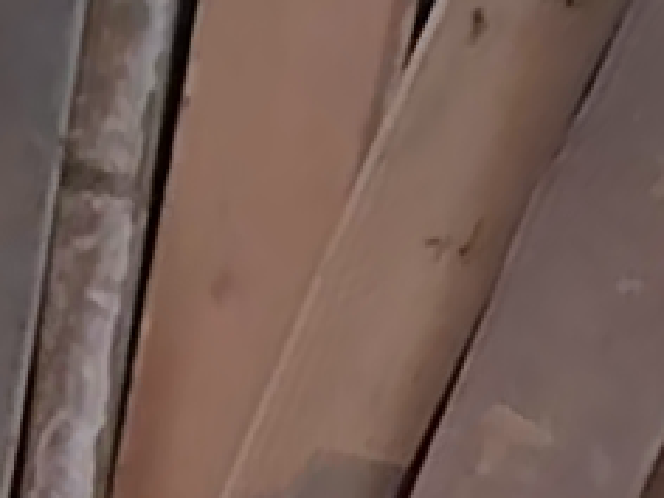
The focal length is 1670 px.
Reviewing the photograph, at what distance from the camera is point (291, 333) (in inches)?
41.79

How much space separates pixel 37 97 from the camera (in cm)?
103.2

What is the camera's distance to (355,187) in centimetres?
103.3

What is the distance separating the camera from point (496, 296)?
1.042m

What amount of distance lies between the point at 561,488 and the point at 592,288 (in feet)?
0.432

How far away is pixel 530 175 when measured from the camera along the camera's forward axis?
102.4cm

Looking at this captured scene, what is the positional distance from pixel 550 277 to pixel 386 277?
102 mm

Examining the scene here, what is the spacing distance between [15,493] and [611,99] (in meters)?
0.472

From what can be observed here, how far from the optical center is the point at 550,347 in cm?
103.1

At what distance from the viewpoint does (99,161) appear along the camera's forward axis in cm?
104.7

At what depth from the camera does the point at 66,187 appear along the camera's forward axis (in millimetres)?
1049

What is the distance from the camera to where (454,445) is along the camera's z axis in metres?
1.067

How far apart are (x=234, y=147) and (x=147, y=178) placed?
5.9 cm

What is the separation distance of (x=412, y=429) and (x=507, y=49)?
0.253 m

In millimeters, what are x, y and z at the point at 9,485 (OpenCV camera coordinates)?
(-218, 160, 1117)

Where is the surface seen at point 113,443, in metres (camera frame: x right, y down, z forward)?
(-0.146, 0.130, 1.110)

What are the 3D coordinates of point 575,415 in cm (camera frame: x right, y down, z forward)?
(15.2, 10.4, 103.7)

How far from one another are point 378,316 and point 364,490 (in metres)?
0.122
